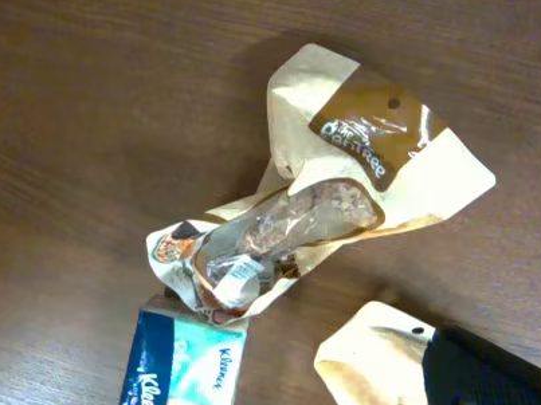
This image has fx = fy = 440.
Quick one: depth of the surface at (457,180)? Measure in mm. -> Around 291 millimeters
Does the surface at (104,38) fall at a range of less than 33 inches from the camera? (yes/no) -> Yes
